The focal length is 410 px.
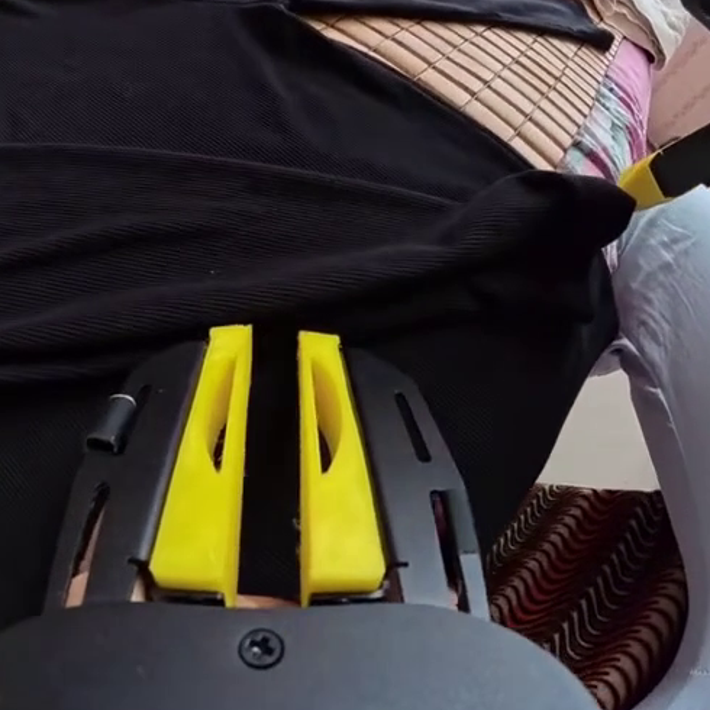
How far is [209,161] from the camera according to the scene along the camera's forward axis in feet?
0.59

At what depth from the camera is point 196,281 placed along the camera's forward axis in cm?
16.5

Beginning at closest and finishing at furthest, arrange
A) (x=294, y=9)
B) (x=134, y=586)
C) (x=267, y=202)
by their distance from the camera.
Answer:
(x=134, y=586) < (x=267, y=202) < (x=294, y=9)

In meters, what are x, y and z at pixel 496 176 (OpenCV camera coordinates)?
(0.091, -0.108, 0.234)

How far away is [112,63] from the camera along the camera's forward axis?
18.4 cm

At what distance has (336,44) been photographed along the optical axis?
21.8cm

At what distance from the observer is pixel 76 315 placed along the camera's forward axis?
0.464 ft

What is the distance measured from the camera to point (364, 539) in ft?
0.23

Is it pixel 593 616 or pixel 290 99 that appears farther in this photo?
pixel 593 616

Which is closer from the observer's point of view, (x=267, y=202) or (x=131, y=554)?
(x=131, y=554)

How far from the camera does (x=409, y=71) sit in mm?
248

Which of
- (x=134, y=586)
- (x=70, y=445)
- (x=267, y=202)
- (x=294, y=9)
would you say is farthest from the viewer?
(x=294, y=9)

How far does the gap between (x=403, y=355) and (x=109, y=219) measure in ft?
0.50

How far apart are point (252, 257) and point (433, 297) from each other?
0.09m

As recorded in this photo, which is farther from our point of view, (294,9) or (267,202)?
(294,9)

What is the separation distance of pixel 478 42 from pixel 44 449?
1.371ft

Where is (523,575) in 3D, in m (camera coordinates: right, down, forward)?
(0.184, 0.229, 0.382)

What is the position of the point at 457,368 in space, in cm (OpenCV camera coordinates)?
(4.9, 0.7, 19.6)

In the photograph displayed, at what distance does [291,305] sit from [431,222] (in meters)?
0.09

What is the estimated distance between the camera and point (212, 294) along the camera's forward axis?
0.16 meters

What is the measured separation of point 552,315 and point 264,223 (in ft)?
0.54

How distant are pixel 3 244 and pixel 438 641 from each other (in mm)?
220

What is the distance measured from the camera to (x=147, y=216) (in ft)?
0.54
